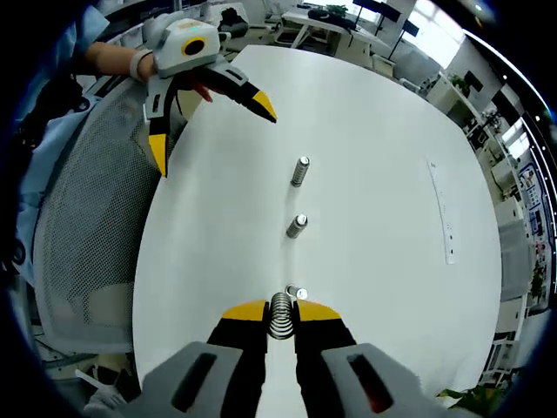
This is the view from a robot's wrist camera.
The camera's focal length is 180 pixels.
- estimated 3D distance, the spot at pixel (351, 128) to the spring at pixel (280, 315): 381 millimeters
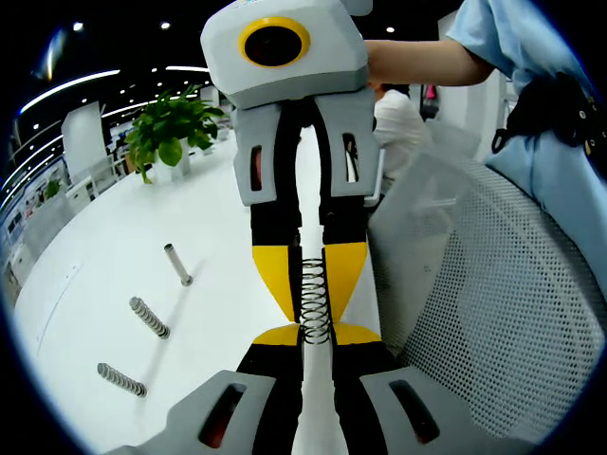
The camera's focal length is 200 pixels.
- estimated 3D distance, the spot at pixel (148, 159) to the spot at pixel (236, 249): 522 millimeters
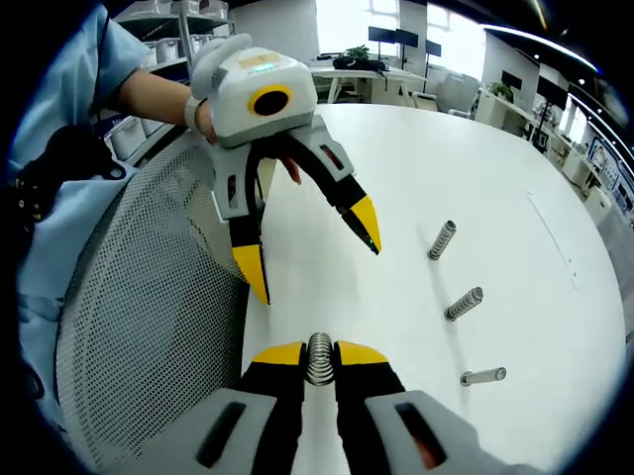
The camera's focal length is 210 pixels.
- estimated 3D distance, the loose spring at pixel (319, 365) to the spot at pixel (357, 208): 121 millimeters
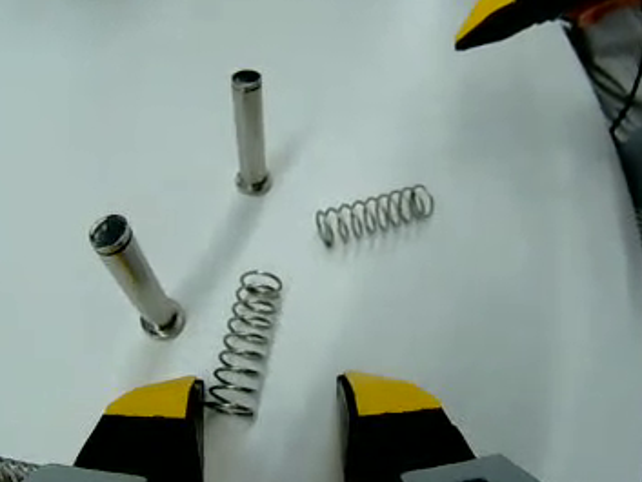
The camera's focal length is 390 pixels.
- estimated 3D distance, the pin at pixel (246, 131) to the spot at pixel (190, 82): 115 millimeters
